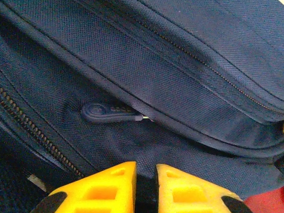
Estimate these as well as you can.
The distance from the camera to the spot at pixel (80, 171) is 91 mm.
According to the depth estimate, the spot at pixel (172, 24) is 96 mm from the camera.
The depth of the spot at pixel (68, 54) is 100 mm.
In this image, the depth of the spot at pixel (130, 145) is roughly 110 mm.
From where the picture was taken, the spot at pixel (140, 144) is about 111 mm away.
